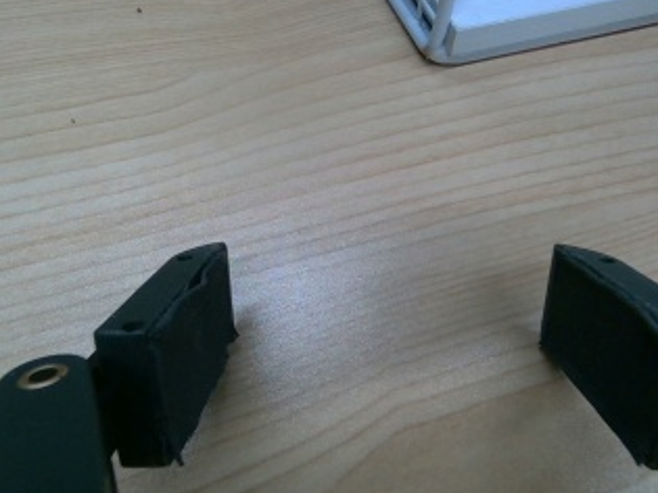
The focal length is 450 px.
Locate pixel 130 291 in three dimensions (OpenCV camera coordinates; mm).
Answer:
(-48, 11, 110)

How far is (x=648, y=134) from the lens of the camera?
13.2cm

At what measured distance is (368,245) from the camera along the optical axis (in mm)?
116

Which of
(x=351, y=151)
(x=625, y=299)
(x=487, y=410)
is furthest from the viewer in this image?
(x=351, y=151)

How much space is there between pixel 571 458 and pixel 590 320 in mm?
35

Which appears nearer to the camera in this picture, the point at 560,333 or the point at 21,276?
the point at 560,333

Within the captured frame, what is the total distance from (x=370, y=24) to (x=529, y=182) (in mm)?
81

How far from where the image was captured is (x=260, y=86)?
0.144 metres

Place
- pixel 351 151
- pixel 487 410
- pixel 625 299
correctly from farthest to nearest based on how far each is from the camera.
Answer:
1. pixel 351 151
2. pixel 487 410
3. pixel 625 299

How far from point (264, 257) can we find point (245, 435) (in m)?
0.042

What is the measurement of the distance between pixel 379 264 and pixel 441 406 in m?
0.036

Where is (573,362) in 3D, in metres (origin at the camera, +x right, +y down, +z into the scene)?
(0.045, 0.021, 0.081)

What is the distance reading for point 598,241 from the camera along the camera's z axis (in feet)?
0.377

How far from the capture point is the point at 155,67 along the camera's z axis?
0.149 meters

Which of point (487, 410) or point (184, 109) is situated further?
point (184, 109)

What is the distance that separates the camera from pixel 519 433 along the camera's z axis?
0.093 metres

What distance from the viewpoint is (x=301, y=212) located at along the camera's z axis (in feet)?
0.396

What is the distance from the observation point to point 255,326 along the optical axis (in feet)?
0.347

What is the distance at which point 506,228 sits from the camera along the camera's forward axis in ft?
0.385

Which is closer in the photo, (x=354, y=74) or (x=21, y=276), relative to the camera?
(x=21, y=276)

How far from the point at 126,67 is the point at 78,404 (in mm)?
128

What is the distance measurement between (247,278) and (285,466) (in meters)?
0.043

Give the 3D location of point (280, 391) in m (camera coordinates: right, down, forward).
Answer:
(-0.010, 0.032, 0.098)
